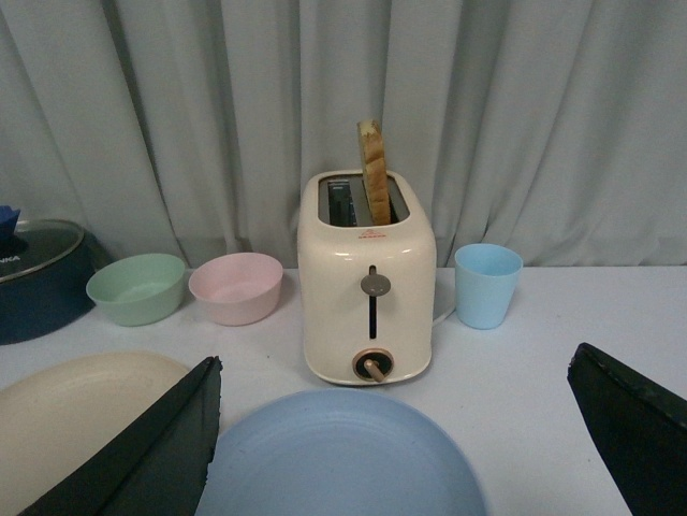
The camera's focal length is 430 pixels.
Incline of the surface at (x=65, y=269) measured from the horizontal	86°
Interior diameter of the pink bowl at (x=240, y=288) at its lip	0.105 metres
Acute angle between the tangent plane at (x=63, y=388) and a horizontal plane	25°
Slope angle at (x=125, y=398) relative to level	5°
